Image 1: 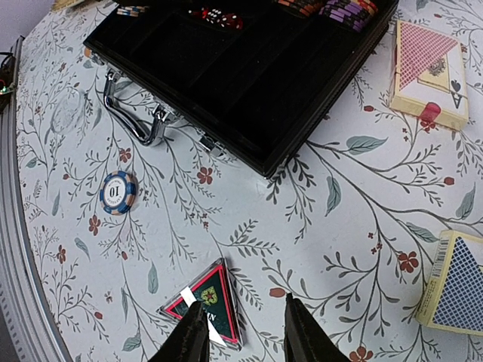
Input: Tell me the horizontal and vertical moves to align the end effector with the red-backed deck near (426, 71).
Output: right 5.6 inches, up 3.8 inches
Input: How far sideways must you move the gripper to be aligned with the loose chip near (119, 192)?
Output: left 4.3 inches
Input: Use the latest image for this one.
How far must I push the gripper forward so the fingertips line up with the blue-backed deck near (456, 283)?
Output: roughly 0.5 inches
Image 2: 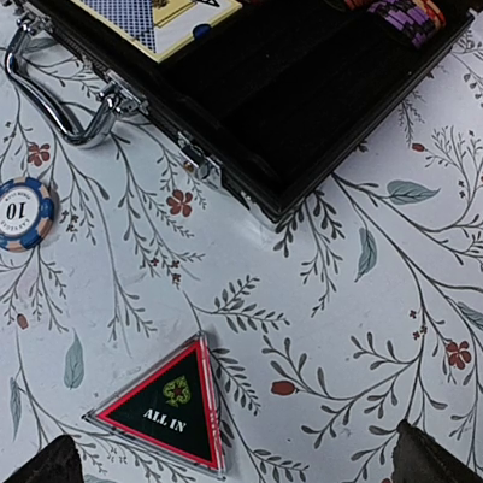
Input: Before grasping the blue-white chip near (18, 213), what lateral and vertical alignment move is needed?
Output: left 4.4 inches, up 0.8 inches
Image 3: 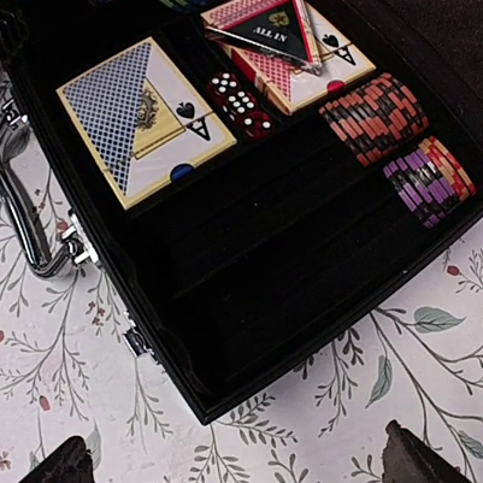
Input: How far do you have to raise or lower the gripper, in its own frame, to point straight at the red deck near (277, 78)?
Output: up 3.2 inches
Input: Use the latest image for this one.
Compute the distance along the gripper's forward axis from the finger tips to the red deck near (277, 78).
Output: roughly 6.5 inches
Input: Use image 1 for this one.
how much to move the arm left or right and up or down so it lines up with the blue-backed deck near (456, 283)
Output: right 5.3 inches, down 0.9 inches
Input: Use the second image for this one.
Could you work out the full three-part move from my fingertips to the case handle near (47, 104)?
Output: left 4.3 inches, up 2.9 inches, forward 6.5 inches
